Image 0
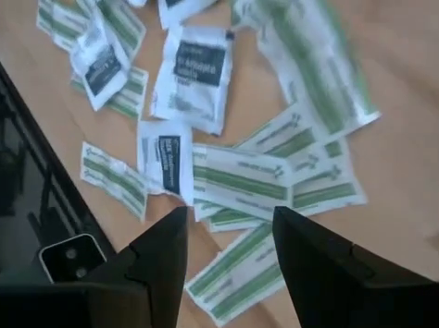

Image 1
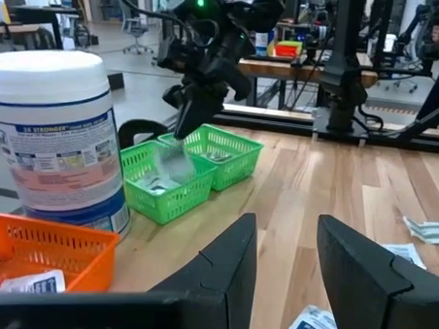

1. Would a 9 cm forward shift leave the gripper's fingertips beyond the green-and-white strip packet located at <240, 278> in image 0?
Yes
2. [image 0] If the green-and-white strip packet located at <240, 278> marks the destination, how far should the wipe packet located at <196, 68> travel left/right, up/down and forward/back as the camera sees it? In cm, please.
right by 2.6 / down by 12.1 / forward by 0.2
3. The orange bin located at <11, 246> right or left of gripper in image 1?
left
